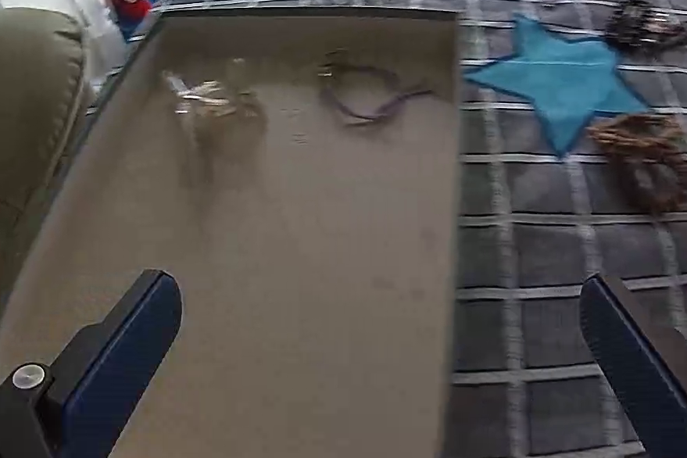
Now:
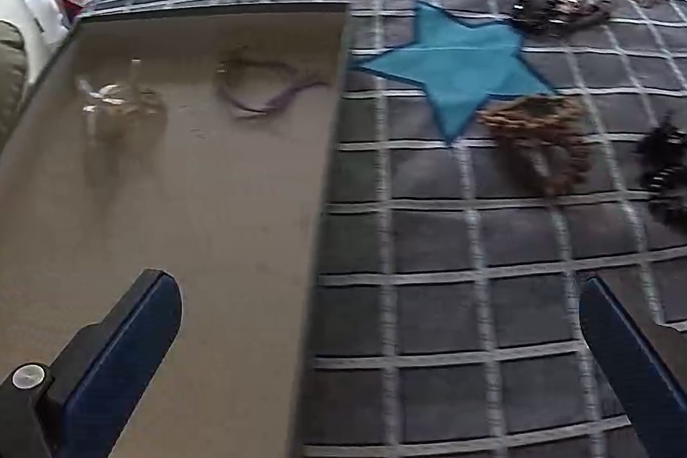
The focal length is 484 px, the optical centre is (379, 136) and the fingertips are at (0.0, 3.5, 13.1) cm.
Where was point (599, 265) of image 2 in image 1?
out of view
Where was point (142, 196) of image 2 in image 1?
[244, 201]
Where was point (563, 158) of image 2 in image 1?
[667, 176]
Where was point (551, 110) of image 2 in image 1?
[651, 129]
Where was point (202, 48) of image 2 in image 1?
[300, 49]
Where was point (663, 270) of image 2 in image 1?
out of view
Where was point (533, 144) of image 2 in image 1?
[638, 161]
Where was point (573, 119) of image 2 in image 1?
[674, 139]
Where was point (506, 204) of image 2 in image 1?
[616, 220]
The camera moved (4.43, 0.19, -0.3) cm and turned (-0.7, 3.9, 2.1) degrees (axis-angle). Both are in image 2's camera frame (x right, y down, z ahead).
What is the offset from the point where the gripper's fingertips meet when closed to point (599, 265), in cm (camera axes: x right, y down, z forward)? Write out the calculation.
Same point in image 1: out of view, so can't triangulate
Depth by eye ≈ 21.3 cm
Right of the camera ≈ 10.8 cm
Down from the camera ≈ 6.3 cm
Offset = (right, down, depth) - fingertips = (10.8, 6.3, 21.3) - (0.0, 3.5, 13.1) = (10.8, 2.8, 8.2) cm
Between the fingers? no
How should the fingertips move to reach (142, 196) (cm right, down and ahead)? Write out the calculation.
Same point in image 1: (244, 201)
Lens distortion: too large to triangulate
Depth by eye ≈ 24.1 cm
Right of the camera ≈ -13.0 cm
Down from the camera ≈ 3.3 cm
Offset = (right, down, depth) - fingertips = (-13.0, 3.3, 24.1) - (0.0, 3.5, 13.1) = (-13.0, -0.2, 11.0) cm
Between the fingers? no
